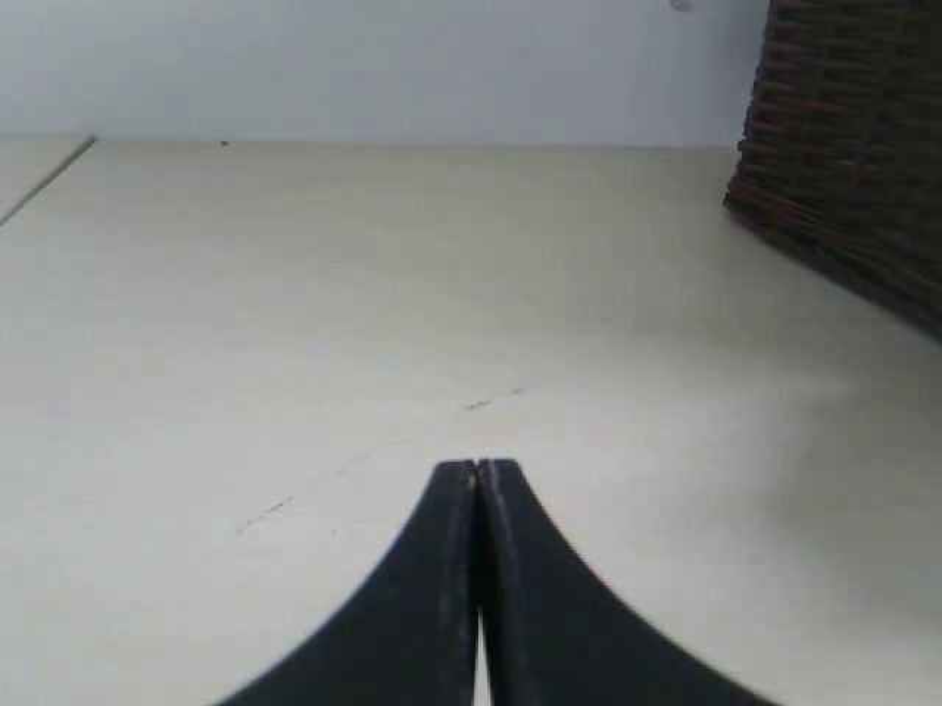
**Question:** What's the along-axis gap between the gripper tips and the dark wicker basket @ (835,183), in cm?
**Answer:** 36.8 cm

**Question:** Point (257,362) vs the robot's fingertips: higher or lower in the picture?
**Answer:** higher

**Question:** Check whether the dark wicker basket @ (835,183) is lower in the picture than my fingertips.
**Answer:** no

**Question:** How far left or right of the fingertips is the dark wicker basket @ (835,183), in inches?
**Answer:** right by 9.2 in

